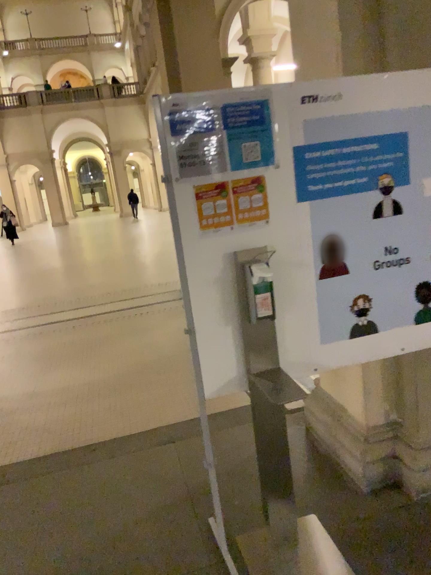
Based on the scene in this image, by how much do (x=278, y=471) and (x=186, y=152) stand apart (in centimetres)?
184

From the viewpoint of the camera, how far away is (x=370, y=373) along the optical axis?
95.3 inches

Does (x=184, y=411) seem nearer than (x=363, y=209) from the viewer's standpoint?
No

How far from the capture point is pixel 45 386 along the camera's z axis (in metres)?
4.25

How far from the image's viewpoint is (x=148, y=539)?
7.38 ft

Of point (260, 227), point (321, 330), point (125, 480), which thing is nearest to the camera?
point (260, 227)

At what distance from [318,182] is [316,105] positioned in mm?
291

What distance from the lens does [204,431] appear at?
2.04m

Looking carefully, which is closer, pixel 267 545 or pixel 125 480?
pixel 267 545

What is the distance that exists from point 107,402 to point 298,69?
276 centimetres

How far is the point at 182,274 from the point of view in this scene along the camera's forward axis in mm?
1853

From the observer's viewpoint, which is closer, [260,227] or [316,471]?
[260,227]

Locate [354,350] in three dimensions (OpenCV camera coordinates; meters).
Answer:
(0.62, 0.30, 2.09)

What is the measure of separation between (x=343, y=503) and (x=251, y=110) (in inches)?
73.4

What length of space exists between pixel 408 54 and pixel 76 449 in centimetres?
291

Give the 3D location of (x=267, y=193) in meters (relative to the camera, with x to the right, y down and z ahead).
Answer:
(0.21, -0.35, 1.86)

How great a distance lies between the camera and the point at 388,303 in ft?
6.85

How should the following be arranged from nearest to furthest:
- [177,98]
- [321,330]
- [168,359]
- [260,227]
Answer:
[177,98] → [260,227] → [321,330] → [168,359]

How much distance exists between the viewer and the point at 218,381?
1.96 meters

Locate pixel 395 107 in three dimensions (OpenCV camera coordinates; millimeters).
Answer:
(729, -699, 1915)

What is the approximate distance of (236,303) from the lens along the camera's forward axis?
191cm

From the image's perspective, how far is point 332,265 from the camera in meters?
1.98

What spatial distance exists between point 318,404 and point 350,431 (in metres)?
0.38
